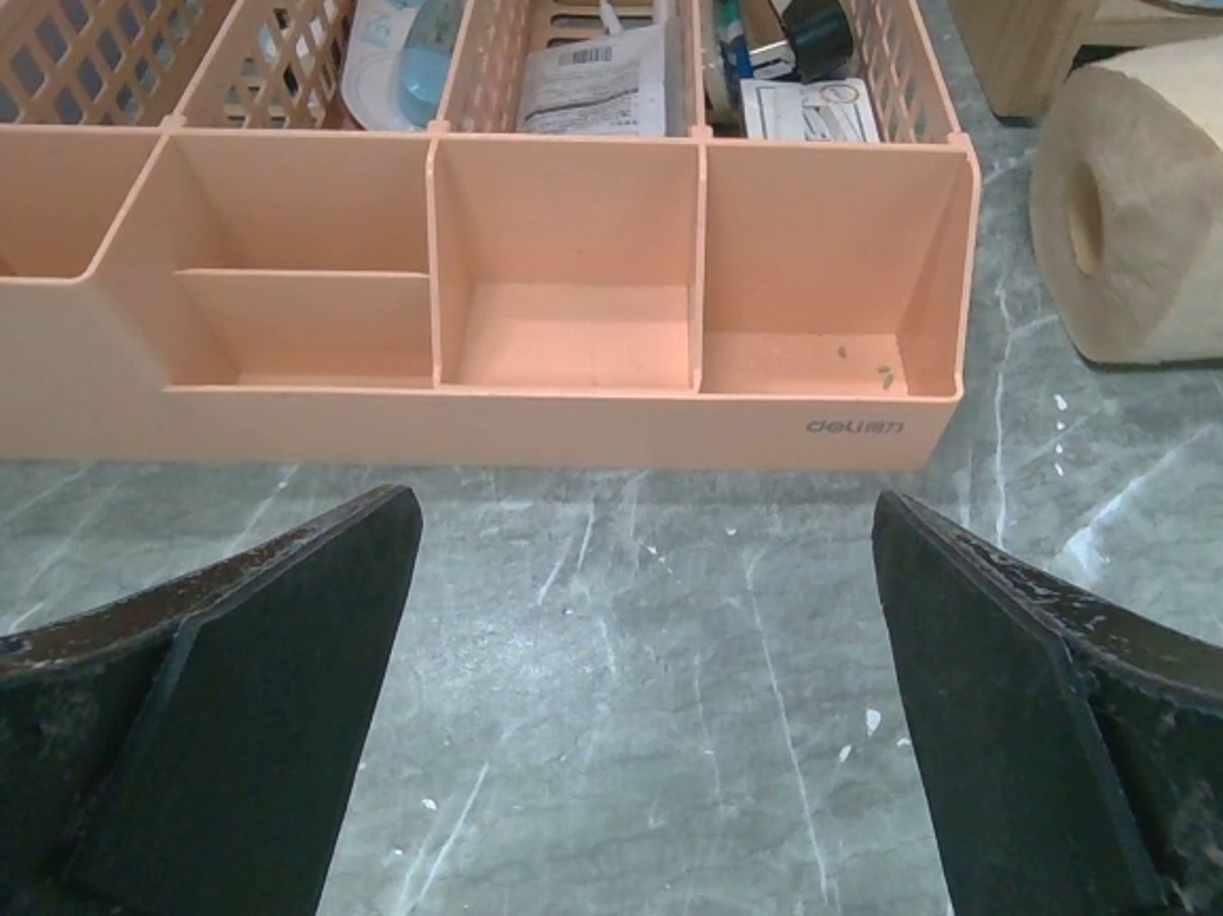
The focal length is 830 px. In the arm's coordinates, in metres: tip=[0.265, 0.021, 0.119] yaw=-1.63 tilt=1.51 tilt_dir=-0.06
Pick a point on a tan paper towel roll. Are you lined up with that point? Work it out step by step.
Tan paper towel roll: pixel (1192, 197)
Where the gripper would land if lowered straight down: (666, 708)
Offset right in the picture ≈ 0.158 m
Offset up in the picture ≈ 0.133 m
Picture right, in the arm's axes = (cos(yaw), sin(yaw)) = (cos(-1.63), sin(-1.63)) = (-0.059, -0.998)
Picture up, in the arm's axes = (-sin(yaw), cos(yaw)) = (0.998, -0.059)
Move = offset right × picture right + offset up × picture up = 0.158 × (-0.059, -0.998) + 0.133 × (0.998, -0.059) = (0.123, -0.166) m
Goal = tip + move = (0.265, 0.021) + (0.123, -0.166) = (0.388, -0.145) m
Distance to move = √(0.123² + (-0.166)²) = 0.207 m
Lined up (within 0.02 m)? 0.207 ≥ 0.02, so no
